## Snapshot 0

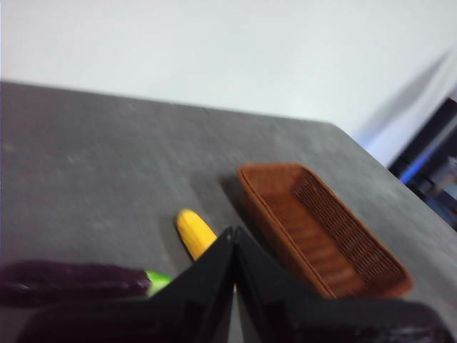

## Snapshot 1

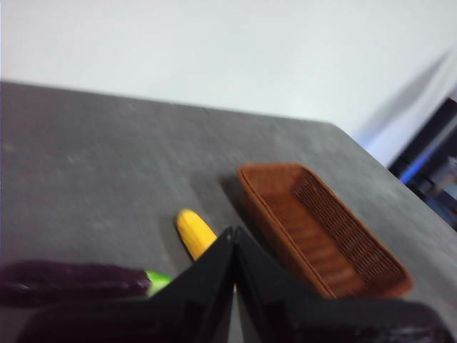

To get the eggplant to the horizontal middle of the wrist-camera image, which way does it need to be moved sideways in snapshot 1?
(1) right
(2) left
(1)
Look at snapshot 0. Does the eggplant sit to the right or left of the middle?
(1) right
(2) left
(2)
